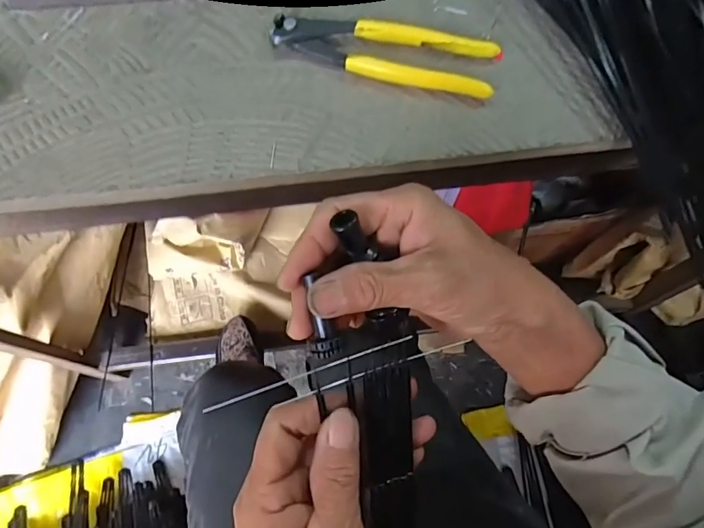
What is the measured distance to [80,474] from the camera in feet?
2.966

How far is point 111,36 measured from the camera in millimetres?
360

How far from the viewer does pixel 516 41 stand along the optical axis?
14.17 inches

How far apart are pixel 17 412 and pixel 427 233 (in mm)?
1007

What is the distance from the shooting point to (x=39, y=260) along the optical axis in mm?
715

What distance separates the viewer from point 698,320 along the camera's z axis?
3.194 ft

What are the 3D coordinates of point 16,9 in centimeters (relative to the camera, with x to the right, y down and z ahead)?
(-26.2, -19.8, 36.9)

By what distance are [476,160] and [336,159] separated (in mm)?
96

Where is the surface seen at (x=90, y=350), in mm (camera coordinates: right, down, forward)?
(-510, 169, 924)

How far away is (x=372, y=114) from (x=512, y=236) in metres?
0.722

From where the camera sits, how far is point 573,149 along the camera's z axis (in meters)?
0.328

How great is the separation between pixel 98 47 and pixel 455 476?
1.474 feet

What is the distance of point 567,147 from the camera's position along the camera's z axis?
1.068 ft

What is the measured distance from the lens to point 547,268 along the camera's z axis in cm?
111.8

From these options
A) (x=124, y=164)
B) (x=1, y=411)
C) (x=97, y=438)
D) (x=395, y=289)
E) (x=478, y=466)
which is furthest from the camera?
(x=97, y=438)

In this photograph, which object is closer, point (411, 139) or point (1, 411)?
point (411, 139)

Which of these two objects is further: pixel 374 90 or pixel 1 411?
pixel 1 411

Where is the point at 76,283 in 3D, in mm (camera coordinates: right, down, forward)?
(-476, 34, 819)

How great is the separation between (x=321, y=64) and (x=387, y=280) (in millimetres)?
217

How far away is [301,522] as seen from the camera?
20.0 cm

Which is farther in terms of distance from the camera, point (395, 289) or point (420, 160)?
point (420, 160)

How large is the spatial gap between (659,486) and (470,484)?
7.82 inches

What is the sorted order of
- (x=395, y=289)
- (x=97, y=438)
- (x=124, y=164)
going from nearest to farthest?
1. (x=395, y=289)
2. (x=124, y=164)
3. (x=97, y=438)
